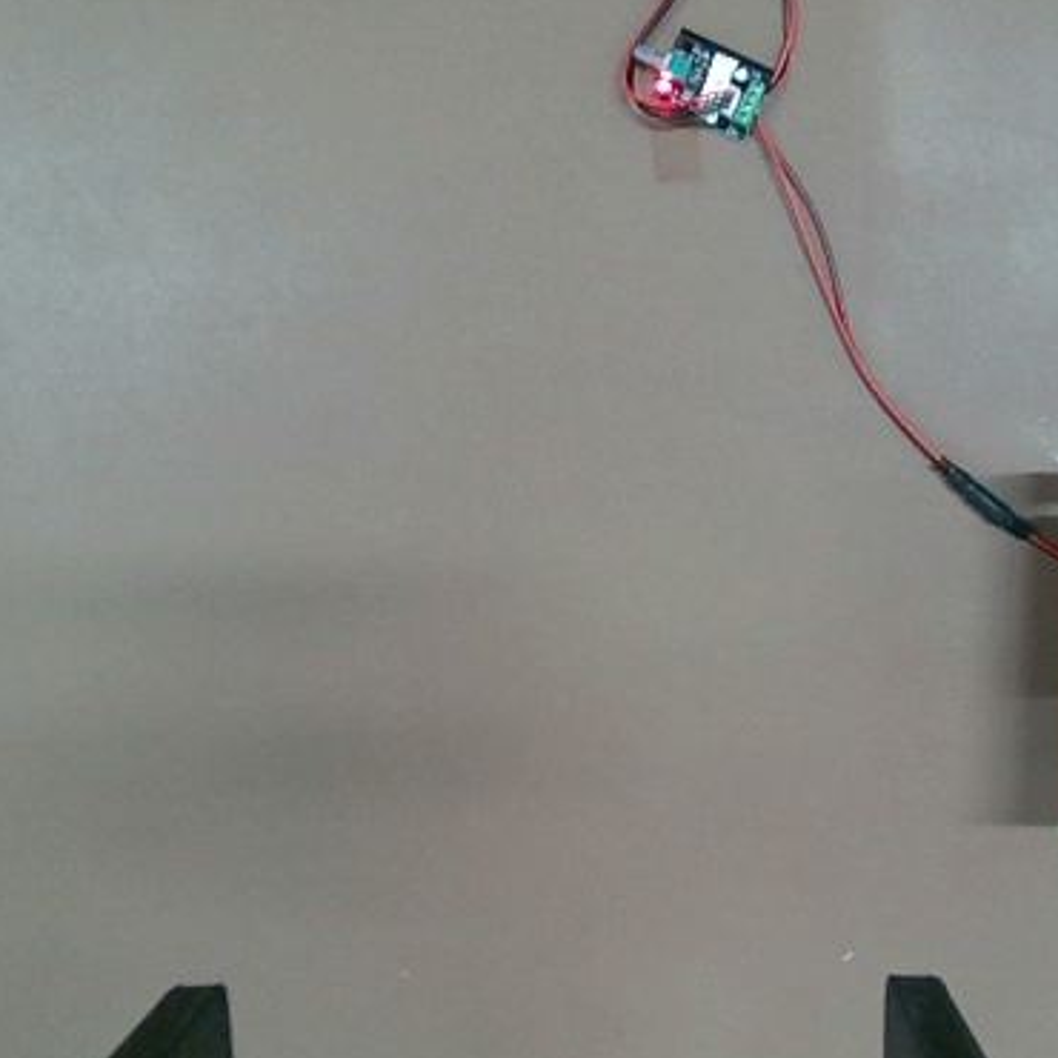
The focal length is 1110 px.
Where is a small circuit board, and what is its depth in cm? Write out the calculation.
Location: (713, 81)
Endpoints: (660, 58), (760, 108)
Span in pixels = sqrt((760 - 660)^2 + (108 - 58)^2) = 112 px
Real span: about 5.3 cm
Depth = focal length * real span / span in pixels = 1110 * 5.3 / 112 = 52.5 cm
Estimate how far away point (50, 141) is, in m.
0.56
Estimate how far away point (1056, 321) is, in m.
0.55
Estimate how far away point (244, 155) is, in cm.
55.2
